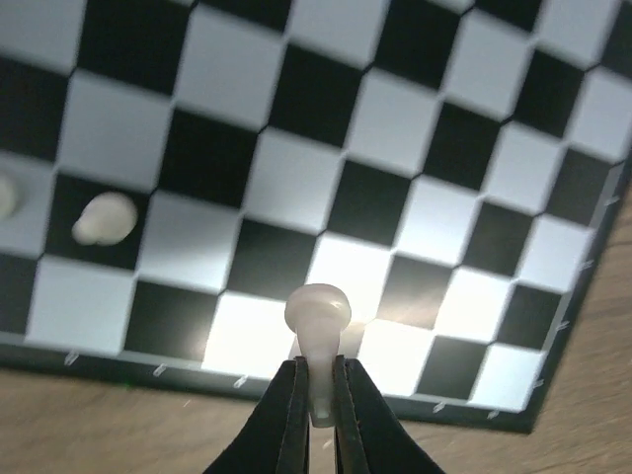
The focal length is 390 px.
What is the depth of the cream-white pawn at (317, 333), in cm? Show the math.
Actual size ≈ 3.4 cm
Edge pixels: (317, 283), (317, 427)
Apparent size = 427 - 283 = 144 px
Distance = focal length × actual size / apparent size = 390 × 3.4 / 144 = 9.2 cm
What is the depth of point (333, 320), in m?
0.098
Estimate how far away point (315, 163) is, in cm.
14.6
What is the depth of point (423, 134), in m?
0.152
